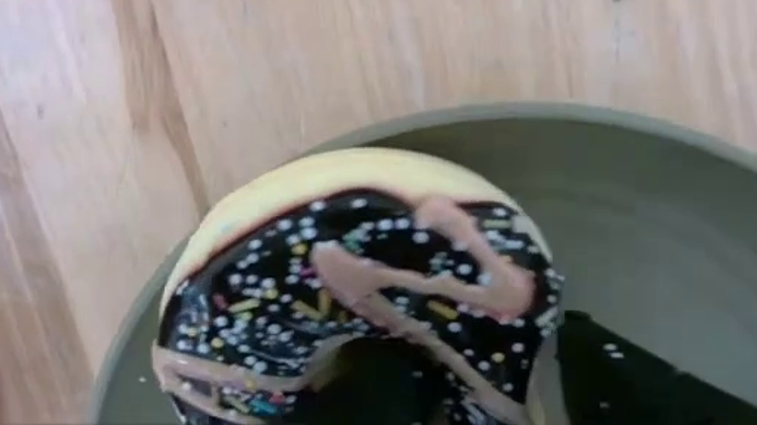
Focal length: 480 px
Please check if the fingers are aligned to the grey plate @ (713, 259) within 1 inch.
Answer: No
